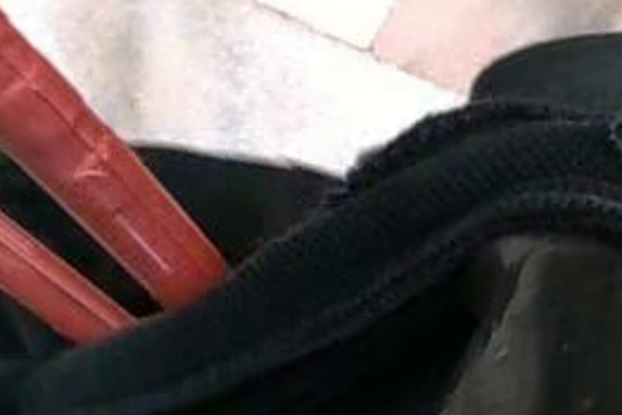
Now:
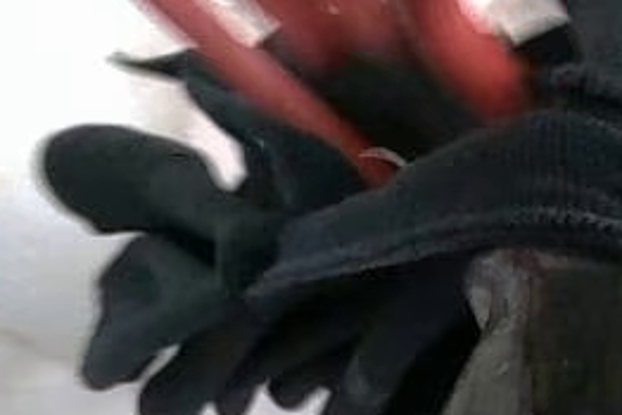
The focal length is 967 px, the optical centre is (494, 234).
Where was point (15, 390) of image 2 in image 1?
out of view
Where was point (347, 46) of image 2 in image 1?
moved
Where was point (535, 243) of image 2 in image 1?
on the gripper
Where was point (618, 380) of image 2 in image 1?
on the gripper
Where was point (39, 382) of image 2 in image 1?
hidden
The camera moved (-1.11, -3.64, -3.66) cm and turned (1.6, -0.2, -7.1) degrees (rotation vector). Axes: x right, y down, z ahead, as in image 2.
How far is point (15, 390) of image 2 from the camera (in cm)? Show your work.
Match in image 1: out of view, so can't triangulate
Depth ≈ 71.5 cm
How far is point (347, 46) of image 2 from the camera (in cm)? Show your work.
Match in image 1: it moved, so can't triangulate
Depth ≈ 10.8 cm
